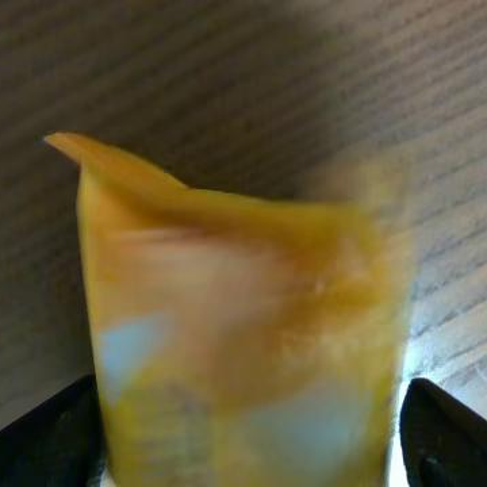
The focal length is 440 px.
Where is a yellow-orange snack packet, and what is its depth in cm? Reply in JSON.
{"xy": [245, 292], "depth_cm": 8.3}
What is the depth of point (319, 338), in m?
0.09
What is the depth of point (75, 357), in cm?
9.4
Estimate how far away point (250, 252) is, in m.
0.08
